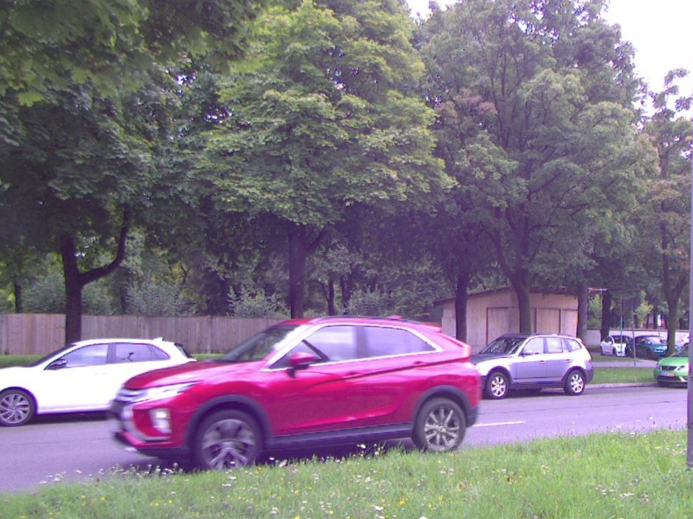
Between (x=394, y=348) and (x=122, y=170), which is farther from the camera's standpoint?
(x=122, y=170)

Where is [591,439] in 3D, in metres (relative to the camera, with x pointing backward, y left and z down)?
(-7.18, -2.64, 1.86)

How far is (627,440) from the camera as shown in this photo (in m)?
7.17

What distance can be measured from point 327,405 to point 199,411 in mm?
1419

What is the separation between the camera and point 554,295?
39482mm

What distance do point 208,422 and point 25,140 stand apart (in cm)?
801

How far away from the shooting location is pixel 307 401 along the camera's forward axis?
735 centimetres

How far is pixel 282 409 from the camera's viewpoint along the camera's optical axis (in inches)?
280

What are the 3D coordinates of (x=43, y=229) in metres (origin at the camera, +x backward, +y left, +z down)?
(-21.19, 9.06, -0.82)

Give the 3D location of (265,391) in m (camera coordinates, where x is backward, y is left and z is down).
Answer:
(-7.13, 0.84, 1.33)

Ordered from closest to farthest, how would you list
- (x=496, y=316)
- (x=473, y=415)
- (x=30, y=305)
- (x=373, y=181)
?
(x=473, y=415), (x=373, y=181), (x=30, y=305), (x=496, y=316)

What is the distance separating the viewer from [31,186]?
670 inches

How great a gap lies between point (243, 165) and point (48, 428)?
7.99 metres

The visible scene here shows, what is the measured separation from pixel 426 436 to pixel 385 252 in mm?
21041

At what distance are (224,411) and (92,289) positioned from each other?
28.8 metres

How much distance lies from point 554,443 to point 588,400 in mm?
8238

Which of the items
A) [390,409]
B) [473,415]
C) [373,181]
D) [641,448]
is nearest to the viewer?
[641,448]

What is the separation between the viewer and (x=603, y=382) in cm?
2118

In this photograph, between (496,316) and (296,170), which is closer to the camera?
(296,170)

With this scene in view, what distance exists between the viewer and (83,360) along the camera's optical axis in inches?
493

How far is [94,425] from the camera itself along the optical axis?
10.9 m

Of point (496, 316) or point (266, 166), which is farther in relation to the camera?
point (496, 316)

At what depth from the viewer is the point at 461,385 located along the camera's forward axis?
8.32 metres
